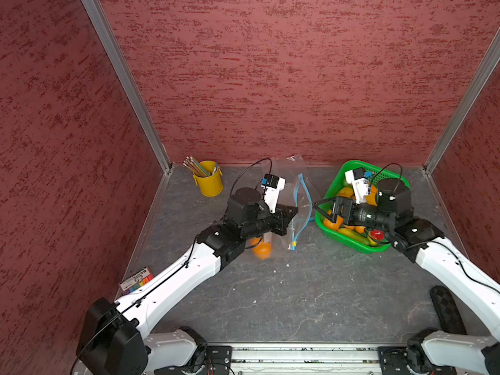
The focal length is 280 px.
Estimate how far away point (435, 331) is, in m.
0.671
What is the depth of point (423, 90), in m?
0.980
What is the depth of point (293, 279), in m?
0.908
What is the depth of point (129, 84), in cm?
94.3
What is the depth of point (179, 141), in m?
1.168
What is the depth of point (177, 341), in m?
0.596
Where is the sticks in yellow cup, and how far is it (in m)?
(189, 162), 0.998 m
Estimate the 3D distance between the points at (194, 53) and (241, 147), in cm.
40.7
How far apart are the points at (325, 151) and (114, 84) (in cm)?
81.0
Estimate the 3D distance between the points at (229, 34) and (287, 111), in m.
0.320
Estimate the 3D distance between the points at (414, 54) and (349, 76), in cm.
20.7
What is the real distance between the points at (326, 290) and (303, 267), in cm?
10.6
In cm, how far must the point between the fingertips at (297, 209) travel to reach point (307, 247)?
26.9
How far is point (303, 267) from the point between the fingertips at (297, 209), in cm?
27.2
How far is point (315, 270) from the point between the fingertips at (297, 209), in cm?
28.1
